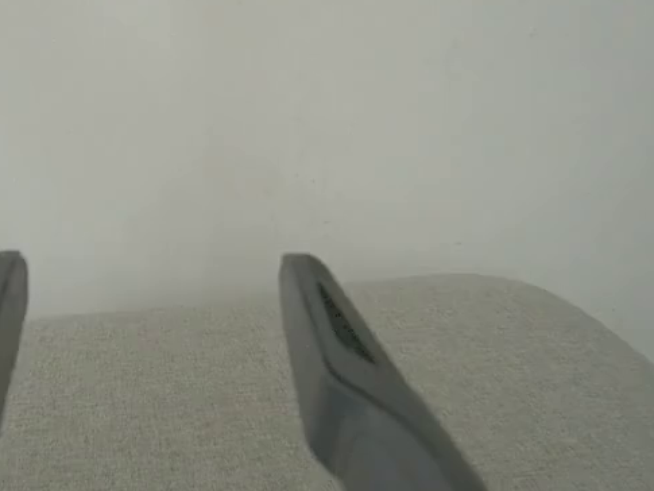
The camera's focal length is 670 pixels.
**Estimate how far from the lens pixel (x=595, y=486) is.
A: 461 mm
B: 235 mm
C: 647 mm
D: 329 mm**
D

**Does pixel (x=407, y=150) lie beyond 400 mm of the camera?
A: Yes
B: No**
A

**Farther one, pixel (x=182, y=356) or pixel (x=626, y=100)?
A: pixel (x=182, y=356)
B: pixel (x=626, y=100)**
B

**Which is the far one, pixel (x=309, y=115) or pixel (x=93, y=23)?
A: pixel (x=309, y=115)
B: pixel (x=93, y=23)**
A

